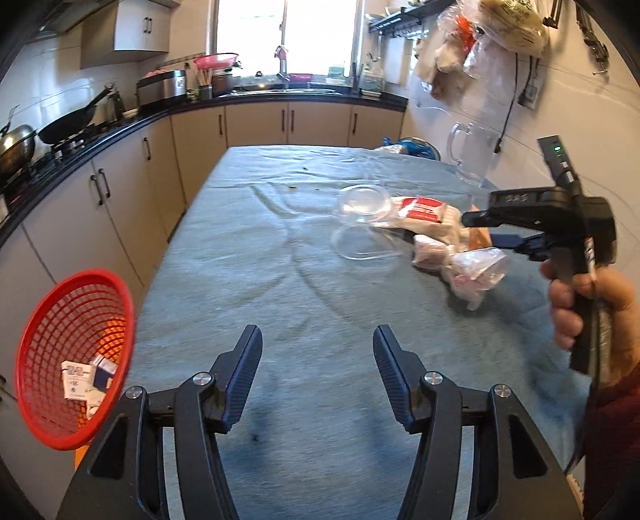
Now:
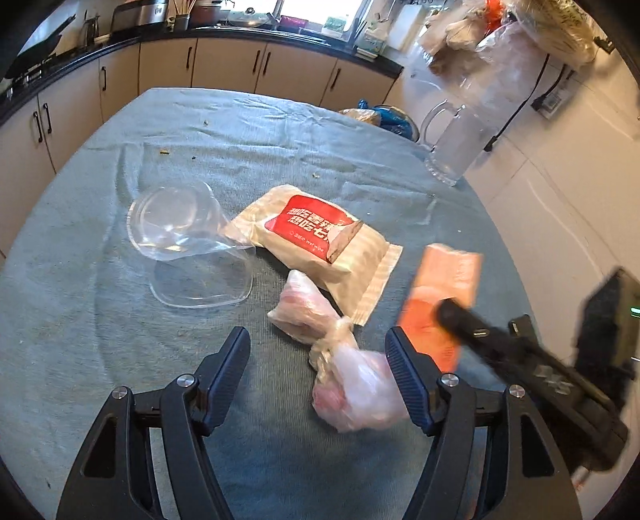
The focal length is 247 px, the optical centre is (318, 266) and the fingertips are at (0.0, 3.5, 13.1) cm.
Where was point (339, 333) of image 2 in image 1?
[452, 252]
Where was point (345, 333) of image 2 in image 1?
[454, 251]
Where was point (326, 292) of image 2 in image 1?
[440, 240]
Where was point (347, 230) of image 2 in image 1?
[441, 208]
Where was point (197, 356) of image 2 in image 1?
[389, 284]
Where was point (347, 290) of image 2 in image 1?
[452, 236]
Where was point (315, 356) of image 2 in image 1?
[444, 271]
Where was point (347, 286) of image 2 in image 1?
[452, 234]
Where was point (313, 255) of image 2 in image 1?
[430, 221]
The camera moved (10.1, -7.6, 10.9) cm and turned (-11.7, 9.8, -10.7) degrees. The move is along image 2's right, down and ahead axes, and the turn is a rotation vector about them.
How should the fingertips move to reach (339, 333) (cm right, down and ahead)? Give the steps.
Same point in image 1: (452, 252)
Lens distortion: noticeable, but triangulation still works here
With the camera's turn undone = (452, 252) rotated by (11.7, -9.8, 10.7) degrees = (409, 224)
Shift in y = 224 - 333 = -109 px
Pixels from centre = 224 - 266 = -42 px
Depth = (focal length * move down - pixels from centre * move ahead) / shift = (247 * (-7.6) - (-42) * 10.9) / (-109) = (-1877.2 - (-457.8)) / (-109) = -1419.4 / (-109) = 13.0 cm
Right of the camera = (x - centre x) * depth / focal length = (339 - 318) * 13.0 / 247 = 1.1 cm
Down from the camera = (y - centre y) * depth / focal length = (333 - 266) * 13.0 / 247 = 3.5 cm
From the fingertips = (right, down, depth) - fingertips = (1.1, 3.5, 13.0) - (0.0, 3.5, 13.1) = (1.1, 0.0, -0.1) cm
Between the fingers? yes
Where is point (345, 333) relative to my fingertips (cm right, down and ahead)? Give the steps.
Same point in image 1: (454, 251)
Lens distortion: noticeable, but triangulation still works here
With the camera's turn undone = (454, 251) rotated by (11.7, -9.8, 10.7) degrees = (411, 223)
Shift in y = 223 - 333 = -110 px
Pixels from centre = 223 - 266 = -43 px
Depth = (focal length * move down - pixels from centre * move ahead) / shift = (247 * (-7.6) - (-43) * 10.9) / (-110) = (-1877.2 - (-468.7)) / (-110) = -1408.5 / (-110) = 12.8 cm
Right of the camera = (x - centre x) * depth / focal length = (345 - 318) * 12.8 / 247 = 1.4 cm
Down from the camera = (y - centre y) * depth / focal length = (333 - 266) * 12.8 / 247 = 3.5 cm
From the fingertips = (right, down, depth) - fingertips = (1.4, 3.5, 12.8) - (0.0, 3.5, 13.1) = (1.4, 0.0, -0.3) cm
Between the fingers? yes
